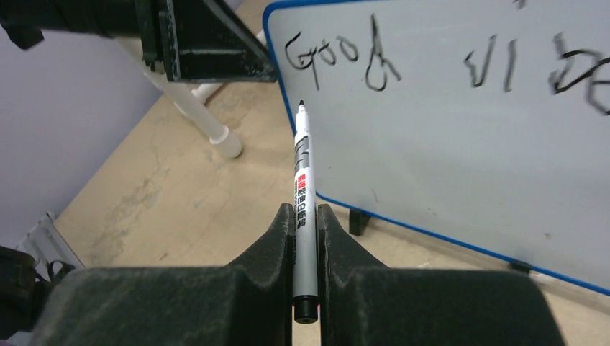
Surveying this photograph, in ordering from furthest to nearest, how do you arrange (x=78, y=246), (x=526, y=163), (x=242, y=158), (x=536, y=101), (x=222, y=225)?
(x=78, y=246)
(x=242, y=158)
(x=222, y=225)
(x=526, y=163)
(x=536, y=101)

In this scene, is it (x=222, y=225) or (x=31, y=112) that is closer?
(x=222, y=225)

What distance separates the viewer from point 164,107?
0.687 m

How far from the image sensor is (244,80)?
10.38 inches

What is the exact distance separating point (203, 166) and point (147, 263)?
0.170 meters

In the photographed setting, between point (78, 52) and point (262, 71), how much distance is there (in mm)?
562

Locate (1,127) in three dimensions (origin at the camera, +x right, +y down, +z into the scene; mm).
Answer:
(-557, -90, 557)

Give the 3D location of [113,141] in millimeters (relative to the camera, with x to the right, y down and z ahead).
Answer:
(-446, -81, 699)

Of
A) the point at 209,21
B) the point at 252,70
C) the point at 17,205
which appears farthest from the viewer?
the point at 17,205

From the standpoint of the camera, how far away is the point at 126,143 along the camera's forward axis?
675 millimetres

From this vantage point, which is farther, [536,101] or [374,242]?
[374,242]

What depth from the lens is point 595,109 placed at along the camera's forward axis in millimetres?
161

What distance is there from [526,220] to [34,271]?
0.551 m

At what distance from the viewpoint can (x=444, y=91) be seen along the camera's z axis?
203 mm

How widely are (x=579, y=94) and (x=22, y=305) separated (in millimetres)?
565

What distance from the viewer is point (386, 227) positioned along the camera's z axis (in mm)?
338

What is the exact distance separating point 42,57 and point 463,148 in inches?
28.54

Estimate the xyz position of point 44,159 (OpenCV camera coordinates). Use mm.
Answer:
(-532, -35, 615)

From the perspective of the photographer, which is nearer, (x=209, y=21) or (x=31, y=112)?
(x=209, y=21)

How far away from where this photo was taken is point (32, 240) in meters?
0.615

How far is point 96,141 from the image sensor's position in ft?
2.209

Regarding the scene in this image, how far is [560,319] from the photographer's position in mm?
241

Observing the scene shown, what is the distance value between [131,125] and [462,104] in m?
0.733
